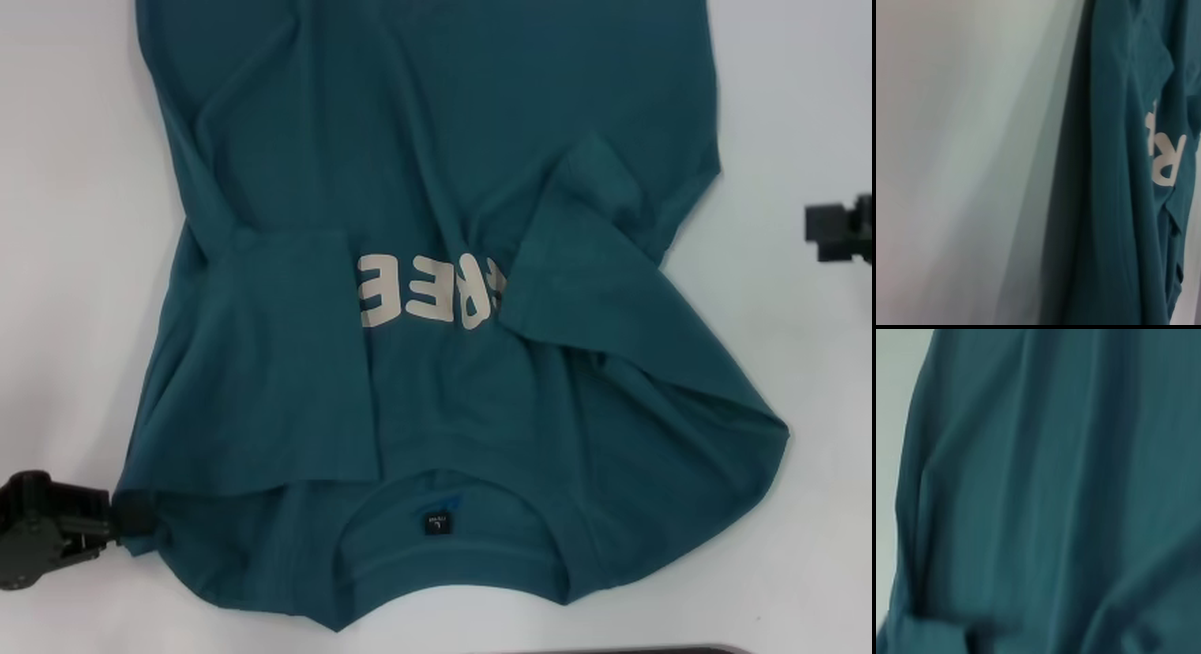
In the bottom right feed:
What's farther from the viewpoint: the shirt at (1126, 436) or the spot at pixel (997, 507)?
The spot at pixel (997, 507) is the more distant one.
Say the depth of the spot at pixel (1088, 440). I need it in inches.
Somewhere near 19 inches.
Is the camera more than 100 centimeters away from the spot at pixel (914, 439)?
No
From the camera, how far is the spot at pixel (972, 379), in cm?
Its depth is about 63 centimeters.
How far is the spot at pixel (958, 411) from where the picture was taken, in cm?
The spot at pixel (958, 411) sits about 62 centimeters away.
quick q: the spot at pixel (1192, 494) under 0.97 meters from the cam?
Yes
